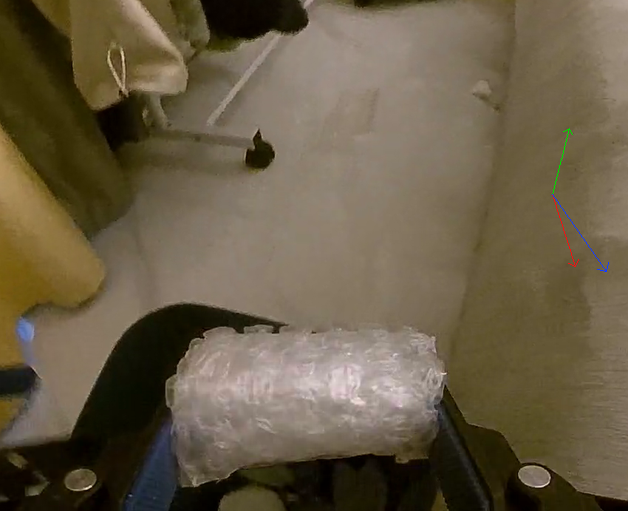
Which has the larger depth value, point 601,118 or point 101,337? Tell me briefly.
Point 101,337 is farther.
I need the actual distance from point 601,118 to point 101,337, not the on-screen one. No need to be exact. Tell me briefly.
26 inches
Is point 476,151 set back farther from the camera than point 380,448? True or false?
true
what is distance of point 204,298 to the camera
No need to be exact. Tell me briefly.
It's about 25 inches away.
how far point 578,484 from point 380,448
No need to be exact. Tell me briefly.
The distance is about 2 inches.
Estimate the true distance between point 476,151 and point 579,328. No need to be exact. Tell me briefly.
Roughly 26 inches.
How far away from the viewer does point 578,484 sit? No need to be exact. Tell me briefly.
4 inches or so.
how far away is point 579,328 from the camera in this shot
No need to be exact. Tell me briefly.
Point 579,328 sits about 5 inches away.
